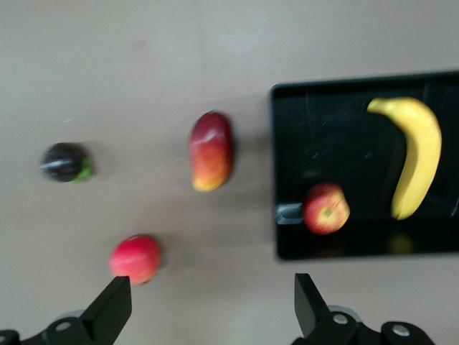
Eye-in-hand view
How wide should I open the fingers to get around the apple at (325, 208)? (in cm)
6.5 cm.
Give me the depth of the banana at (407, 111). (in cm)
38.5 cm.
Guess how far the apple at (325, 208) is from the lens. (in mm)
402 mm.
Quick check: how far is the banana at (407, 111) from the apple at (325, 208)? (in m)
0.175 m.
